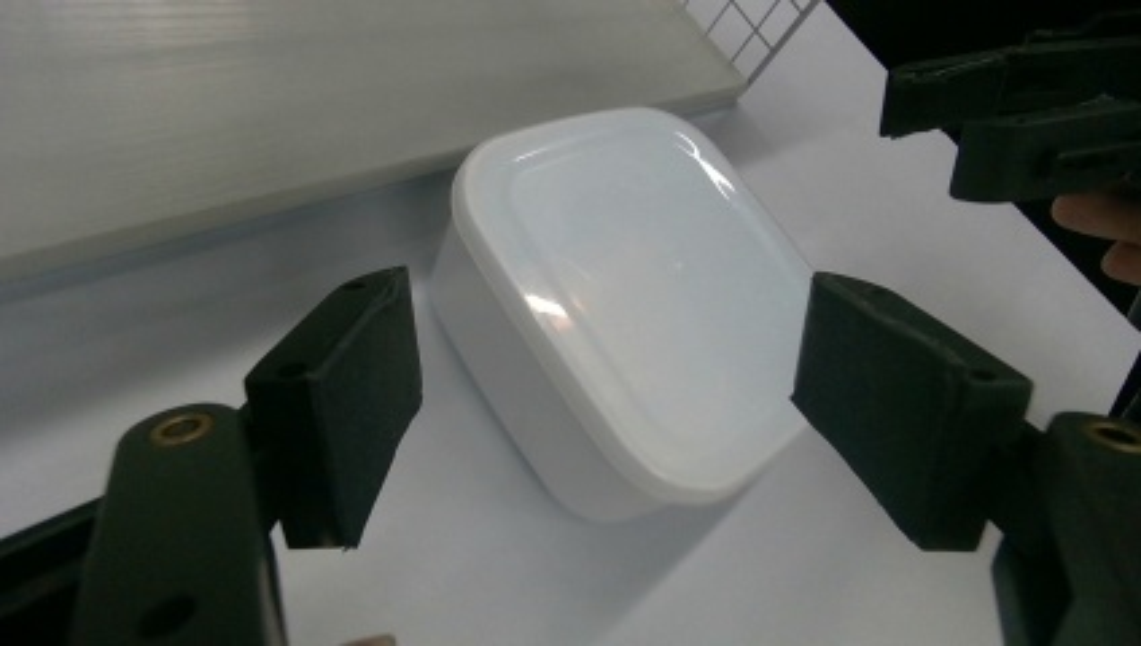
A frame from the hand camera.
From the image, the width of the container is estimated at 123 mm.
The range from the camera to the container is 170 mm.
